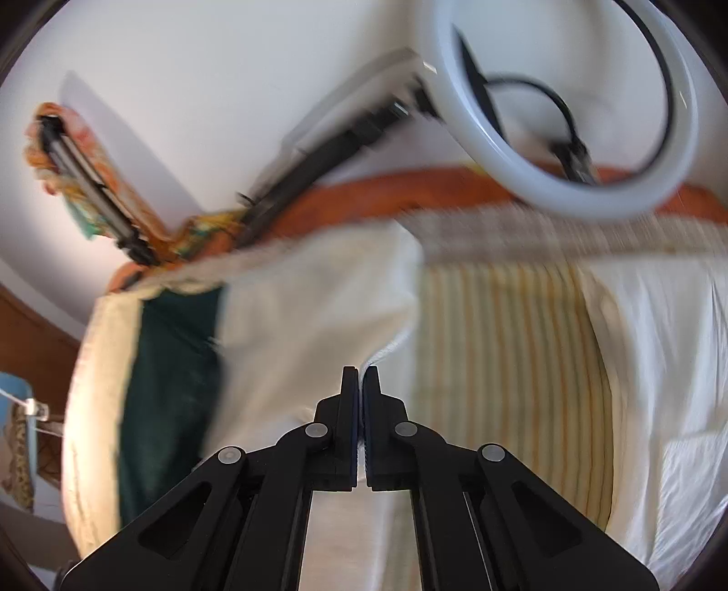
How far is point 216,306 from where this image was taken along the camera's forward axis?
22.0 cm

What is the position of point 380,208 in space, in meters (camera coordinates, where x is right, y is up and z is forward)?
(0.019, 0.079, 0.227)

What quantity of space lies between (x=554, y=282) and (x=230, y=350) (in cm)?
22.7

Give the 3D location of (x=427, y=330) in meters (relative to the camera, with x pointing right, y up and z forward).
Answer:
(0.039, -0.016, 0.154)

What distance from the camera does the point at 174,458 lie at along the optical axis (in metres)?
0.159

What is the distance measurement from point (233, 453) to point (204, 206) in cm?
33.4

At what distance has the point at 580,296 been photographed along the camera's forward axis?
0.423ft

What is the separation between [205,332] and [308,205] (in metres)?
0.151

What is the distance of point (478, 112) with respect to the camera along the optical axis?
0.429 ft

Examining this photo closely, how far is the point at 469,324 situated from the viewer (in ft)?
0.485

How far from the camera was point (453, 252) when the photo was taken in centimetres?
17.7

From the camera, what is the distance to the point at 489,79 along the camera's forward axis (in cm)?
12.2

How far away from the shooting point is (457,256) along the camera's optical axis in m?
0.174

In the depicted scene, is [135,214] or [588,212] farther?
[135,214]

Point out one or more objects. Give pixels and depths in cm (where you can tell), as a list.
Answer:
- cream garment (314, 328): 16.8 cm
- ring light (568, 137)
- green garment (173, 364): 20.4 cm

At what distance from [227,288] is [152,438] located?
158 mm

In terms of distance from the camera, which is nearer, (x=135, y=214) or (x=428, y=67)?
(x=428, y=67)

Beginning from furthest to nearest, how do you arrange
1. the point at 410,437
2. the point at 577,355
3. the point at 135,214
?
the point at 135,214 → the point at 577,355 → the point at 410,437
